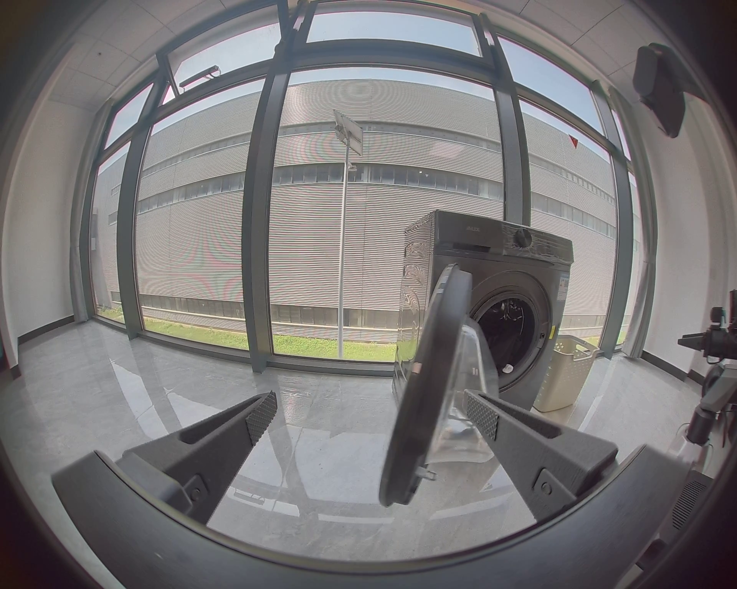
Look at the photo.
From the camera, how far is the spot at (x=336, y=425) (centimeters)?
around 75.5 centimeters
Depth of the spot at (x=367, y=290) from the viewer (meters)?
around 1.122 meters
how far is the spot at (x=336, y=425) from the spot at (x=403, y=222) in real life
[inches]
around 41.6 inches
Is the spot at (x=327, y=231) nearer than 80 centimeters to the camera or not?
no
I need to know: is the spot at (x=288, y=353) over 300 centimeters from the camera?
no
